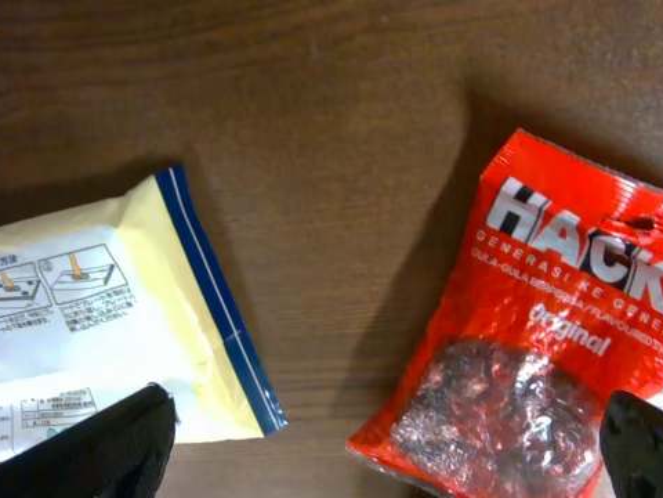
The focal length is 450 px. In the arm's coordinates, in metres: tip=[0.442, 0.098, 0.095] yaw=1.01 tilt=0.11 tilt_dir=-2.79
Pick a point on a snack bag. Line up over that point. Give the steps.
Snack bag: pixel (612, 281)
Spot straight below the gripper: (408, 247)
Error right in the image ~ 0.073 m
Error up in the image ~ 0.000 m
Image right, in the arm's axes = (cos(yaw), sin(yaw)) = (cos(1.01), sin(1.01)) = (0.532, 0.847)
Image up, in the arm's axes = (-sin(yaw), cos(yaw)) = (-0.847, 0.532)
Move = error right * image right + error up * image up = 0.073 * (0.532, 0.847) + 0.000 * (-0.847, 0.532) = (0.039, 0.062) m
New position = tip + move = (0.442, 0.098) + (0.039, 0.062) = (0.481, 0.160) m
Length of the move = sqrt(0.039**2 + 0.062**2) = 0.073 m
Lined up before moving (within 0.02 m)? 0.073 >= 0.02, so no
